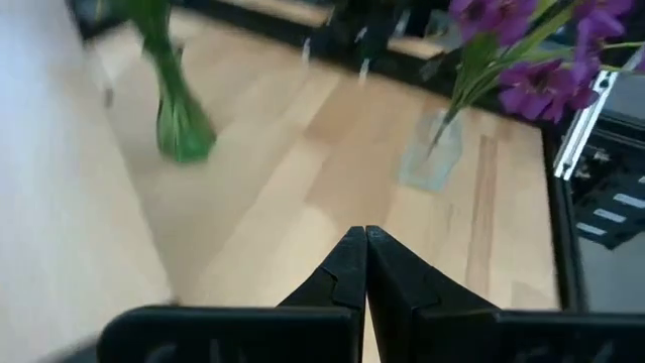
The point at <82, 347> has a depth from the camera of 5.0 in.
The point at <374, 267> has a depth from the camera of 3.2 in.
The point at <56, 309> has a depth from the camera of 5.2 in.
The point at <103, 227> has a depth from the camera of 6.2 in.
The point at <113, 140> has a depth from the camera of 7.7 in.
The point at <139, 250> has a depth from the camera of 6.1 in.
